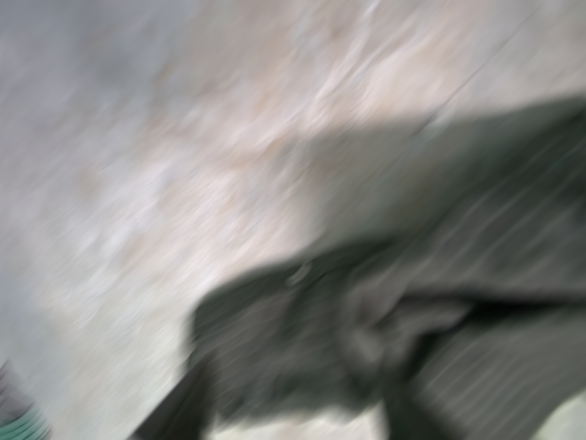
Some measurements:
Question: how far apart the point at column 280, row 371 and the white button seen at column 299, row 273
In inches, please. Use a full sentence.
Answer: The vector from the point at column 280, row 371 to the white button seen at column 299, row 273 has a length of 3 in.

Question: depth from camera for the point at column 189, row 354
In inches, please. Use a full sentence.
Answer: The depth at the point at column 189, row 354 is 10 in.

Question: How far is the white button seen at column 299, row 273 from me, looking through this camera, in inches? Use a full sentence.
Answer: The white button seen at column 299, row 273 lies at roughly 9 in from the camera.

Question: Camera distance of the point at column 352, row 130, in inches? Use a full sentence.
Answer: The depth of the point at column 352, row 130 is 9 in.

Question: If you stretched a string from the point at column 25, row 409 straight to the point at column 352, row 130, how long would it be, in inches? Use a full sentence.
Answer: In the real scene, the point at column 25, row 409 and the point at column 352, row 130 are separated by 22 in, point to point.

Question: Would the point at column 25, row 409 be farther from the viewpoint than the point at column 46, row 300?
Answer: yes

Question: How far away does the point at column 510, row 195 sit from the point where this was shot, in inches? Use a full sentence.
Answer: The z-distance from the camera to the point at column 510, row 195 is 6 in.

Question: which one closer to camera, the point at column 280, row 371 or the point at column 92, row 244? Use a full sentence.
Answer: Between the point at column 280, row 371 and the point at column 92, row 244, the lens is nearest to the point at column 280, row 371.

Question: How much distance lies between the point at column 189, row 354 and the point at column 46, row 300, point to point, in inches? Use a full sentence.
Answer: The point at column 189, row 354 and the point at column 46, row 300 sit about 7 in from each other.

